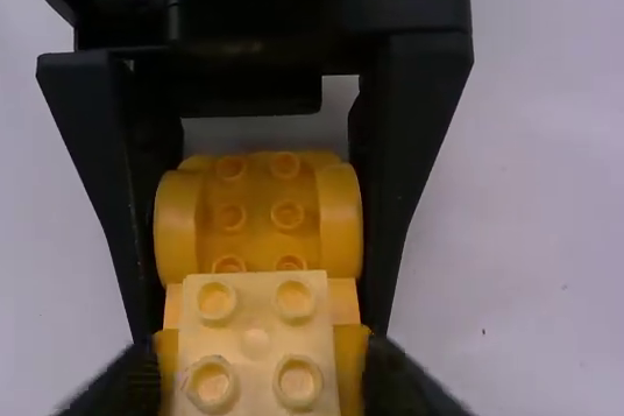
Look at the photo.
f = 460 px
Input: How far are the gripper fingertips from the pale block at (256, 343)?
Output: 0.3 inches.
